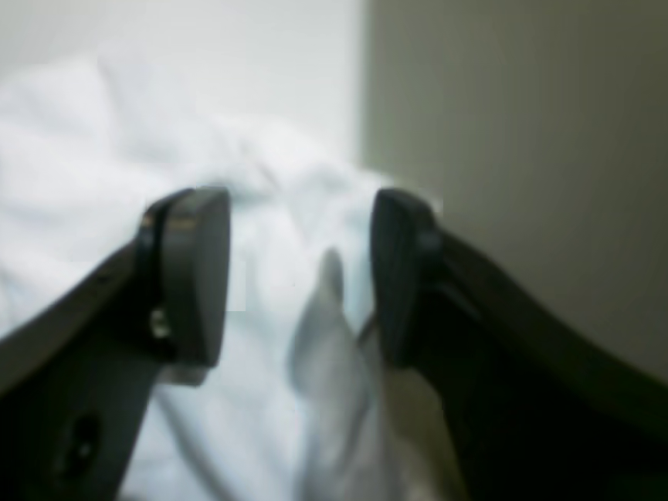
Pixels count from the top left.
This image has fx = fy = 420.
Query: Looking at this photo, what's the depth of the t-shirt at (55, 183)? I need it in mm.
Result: The t-shirt at (55, 183) sits about 116 mm away.
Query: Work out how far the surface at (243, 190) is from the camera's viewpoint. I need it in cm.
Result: That's 12.3 cm.
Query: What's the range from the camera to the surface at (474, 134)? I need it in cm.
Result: The camera is 16.2 cm from the surface at (474, 134).
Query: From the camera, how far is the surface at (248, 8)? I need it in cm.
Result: The depth is 16.0 cm.
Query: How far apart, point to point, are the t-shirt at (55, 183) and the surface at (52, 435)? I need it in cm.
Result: roughly 8.5 cm
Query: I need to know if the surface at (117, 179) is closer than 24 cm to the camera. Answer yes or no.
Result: Yes.
